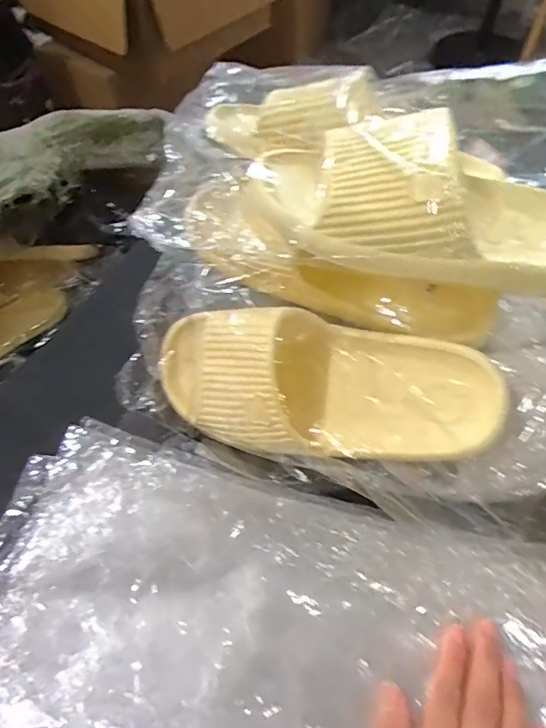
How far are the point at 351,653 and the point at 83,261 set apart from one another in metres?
0.76

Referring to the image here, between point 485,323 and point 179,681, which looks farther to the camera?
point 485,323

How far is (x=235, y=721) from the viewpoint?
30.3 centimetres

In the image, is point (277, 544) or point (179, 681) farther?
point (277, 544)

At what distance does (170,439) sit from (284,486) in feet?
0.32

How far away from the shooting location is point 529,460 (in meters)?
0.34

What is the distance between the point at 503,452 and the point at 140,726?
28.0 cm

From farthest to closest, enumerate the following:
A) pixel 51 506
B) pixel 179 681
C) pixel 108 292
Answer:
pixel 108 292, pixel 51 506, pixel 179 681

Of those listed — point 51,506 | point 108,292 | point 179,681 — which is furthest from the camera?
point 108,292

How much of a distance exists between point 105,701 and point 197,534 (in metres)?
0.11

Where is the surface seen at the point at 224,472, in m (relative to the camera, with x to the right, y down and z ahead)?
(-0.037, 0.081, 0.381)

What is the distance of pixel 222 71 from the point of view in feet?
1.62

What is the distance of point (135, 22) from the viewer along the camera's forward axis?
1708 mm

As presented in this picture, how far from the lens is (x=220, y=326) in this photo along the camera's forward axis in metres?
0.38

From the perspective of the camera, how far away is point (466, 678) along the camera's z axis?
0.31 metres

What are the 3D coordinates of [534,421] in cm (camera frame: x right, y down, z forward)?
(17.3, 3.8, 34.0)

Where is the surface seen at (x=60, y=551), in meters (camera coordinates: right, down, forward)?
(-0.143, 0.126, 0.341)

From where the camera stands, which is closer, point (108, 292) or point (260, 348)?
point (260, 348)

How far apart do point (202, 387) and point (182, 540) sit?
0.357 feet

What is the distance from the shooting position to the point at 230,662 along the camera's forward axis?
318mm

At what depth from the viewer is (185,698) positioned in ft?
1.00

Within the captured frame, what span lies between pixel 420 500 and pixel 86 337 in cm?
77.3

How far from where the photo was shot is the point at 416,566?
351 millimetres
